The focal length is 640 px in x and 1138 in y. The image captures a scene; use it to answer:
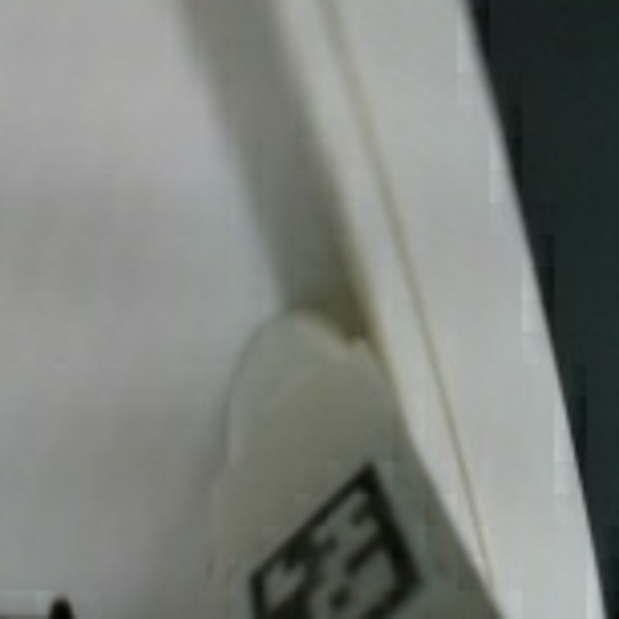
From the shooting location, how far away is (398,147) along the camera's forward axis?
112 mm

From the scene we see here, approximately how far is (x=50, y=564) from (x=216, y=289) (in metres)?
0.050

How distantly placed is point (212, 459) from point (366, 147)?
0.056 m

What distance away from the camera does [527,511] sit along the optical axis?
0.412 ft

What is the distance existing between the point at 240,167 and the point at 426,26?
0.044 metres

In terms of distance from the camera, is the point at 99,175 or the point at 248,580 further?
the point at 99,175

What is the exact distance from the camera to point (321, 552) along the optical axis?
8.0cm

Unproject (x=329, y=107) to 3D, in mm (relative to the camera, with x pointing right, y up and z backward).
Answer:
(3, 20, -110)

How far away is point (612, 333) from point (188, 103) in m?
0.104

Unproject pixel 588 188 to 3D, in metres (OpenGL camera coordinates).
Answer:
(0.065, 0.016, -0.150)

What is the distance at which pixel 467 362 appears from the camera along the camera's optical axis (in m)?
0.119

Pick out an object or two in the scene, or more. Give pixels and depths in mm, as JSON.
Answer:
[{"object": "leg", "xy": [337, 576], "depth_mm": 76}]

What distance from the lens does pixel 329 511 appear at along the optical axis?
8.4cm

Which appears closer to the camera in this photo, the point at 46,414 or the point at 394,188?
the point at 394,188

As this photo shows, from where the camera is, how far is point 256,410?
124 mm

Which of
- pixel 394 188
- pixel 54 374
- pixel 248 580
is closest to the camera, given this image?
pixel 248 580

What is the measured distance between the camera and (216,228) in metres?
0.136

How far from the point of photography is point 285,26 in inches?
4.25
